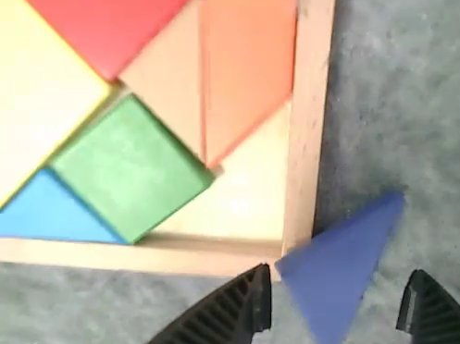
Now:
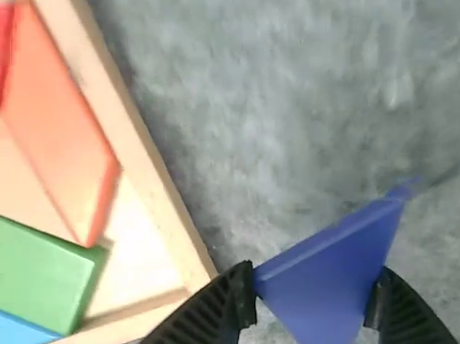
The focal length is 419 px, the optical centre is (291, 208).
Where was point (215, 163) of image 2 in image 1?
[385, 133]
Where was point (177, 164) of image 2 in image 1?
[348, 122]
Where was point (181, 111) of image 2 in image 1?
[378, 70]
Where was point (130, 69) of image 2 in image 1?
[347, 9]
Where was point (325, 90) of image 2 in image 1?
out of view
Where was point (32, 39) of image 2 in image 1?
out of view
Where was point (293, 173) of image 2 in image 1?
[459, 168]
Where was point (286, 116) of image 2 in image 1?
out of view
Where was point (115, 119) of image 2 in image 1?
[322, 58]
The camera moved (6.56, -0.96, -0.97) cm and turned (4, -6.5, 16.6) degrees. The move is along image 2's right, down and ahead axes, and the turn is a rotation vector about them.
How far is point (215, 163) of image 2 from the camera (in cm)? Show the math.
In image 1: (385, 133)
Lens distortion: small
Without the rotation = (385, 133) rotated by (-4, 6.5, -16.6) degrees = (412, 130)
Parallax in x = 412 - 215 = 197 px
Pixels from centre = 412 - 291 = 121 px
Depth = (focal length × move right - pixels from centre × move ahead) / parallax = (419 × 6.56 - 121 × (-0.97)) / 197 = (2748.64 - (-117.37)) / 197 = 2866.01 / 197 = 14.5 cm
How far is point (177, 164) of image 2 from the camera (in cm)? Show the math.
In image 1: (348, 122)
Lens distortion: small
Without the rotation = (348, 122) rotated by (-4, 6.5, -16.6) degrees = (372, 131)
Parallax in x = 372 - 177 = 195 px
Pixels from centre = 372 - 291 = 81 px
Depth = (focal length × move right - pixels from centre × move ahead) / parallax = (419 × 6.56 - 81 × (-0.97)) / 195 = (2748.64 - (-78.57)) / 195 = 2827.21 / 195 = 14.5 cm
